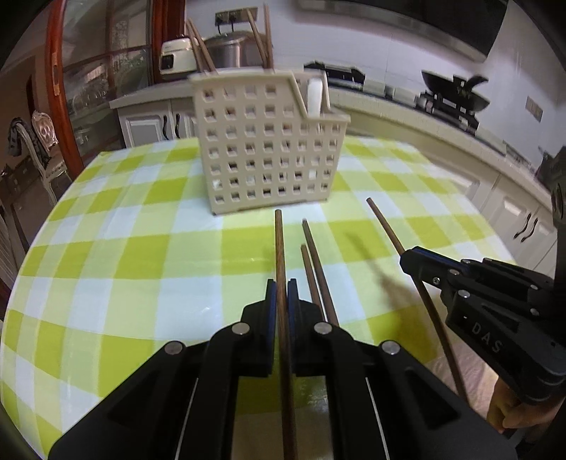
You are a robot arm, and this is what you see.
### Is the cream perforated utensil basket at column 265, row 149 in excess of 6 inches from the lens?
yes

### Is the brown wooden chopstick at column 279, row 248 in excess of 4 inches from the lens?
yes

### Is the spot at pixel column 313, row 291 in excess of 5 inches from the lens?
yes

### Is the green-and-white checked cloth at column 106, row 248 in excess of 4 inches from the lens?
yes

